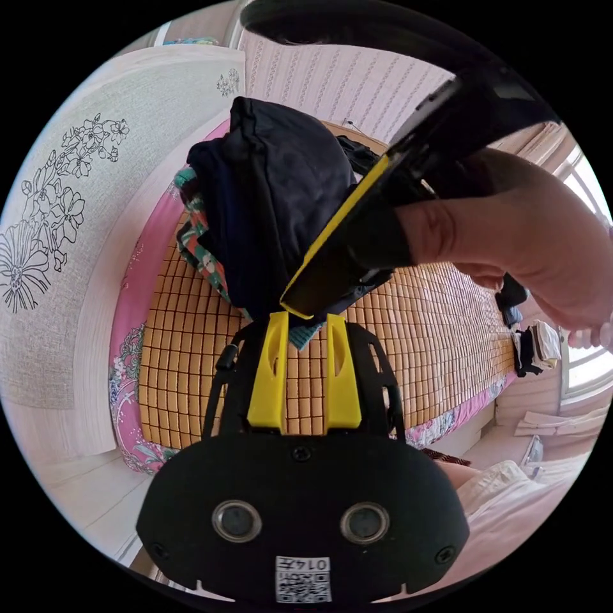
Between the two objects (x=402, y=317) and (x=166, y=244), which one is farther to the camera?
(x=402, y=317)

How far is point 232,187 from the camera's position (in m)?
0.169

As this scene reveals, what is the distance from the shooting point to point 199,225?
25.0cm

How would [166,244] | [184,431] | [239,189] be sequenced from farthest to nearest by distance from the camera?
[166,244], [184,431], [239,189]

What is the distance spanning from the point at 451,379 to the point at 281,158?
0.845 metres

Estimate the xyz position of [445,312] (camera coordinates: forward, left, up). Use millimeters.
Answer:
(643, -580, -1)

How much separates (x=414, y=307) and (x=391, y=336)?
0.572ft

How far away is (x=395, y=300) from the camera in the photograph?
0.573 m

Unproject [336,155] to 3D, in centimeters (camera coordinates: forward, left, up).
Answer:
(24.0, -4.6, 27.1)

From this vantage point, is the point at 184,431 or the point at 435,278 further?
the point at 435,278

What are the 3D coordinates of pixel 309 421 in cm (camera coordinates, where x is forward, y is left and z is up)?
(39.2, 0.1, -26.3)

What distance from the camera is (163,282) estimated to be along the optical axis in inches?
15.45

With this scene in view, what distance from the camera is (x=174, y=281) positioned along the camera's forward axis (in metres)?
0.399

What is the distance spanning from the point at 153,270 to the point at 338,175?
52.1cm

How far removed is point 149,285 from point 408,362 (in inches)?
31.59

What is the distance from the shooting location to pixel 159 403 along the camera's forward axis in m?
0.306

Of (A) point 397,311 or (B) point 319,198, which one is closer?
(B) point 319,198

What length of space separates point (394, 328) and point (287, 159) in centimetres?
52.7

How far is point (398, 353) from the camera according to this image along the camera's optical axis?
51.1 cm

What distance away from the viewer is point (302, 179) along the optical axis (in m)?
0.192

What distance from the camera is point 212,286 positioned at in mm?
426

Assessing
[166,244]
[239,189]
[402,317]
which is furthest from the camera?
[402,317]

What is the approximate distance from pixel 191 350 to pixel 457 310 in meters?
1.031
